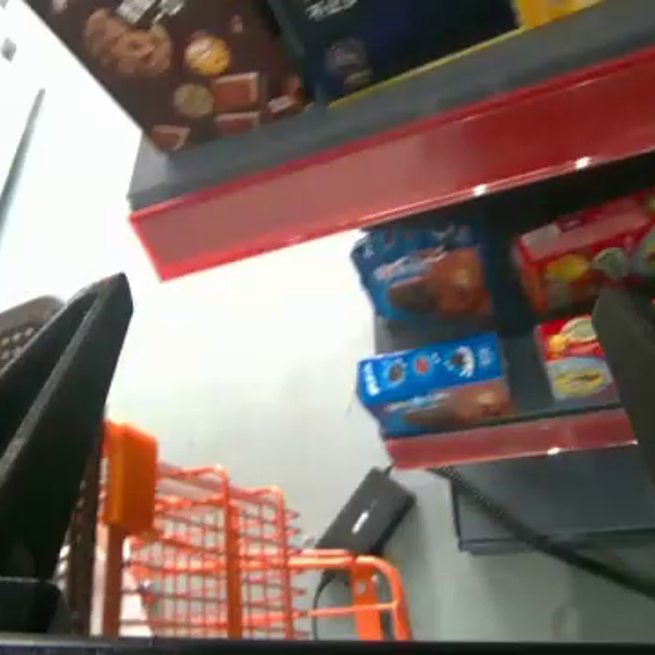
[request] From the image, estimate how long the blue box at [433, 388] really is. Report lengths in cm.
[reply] 11.9cm.
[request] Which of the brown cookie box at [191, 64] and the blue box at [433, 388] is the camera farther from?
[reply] The blue box.
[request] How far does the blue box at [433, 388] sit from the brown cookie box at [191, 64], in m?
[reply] 0.328m.
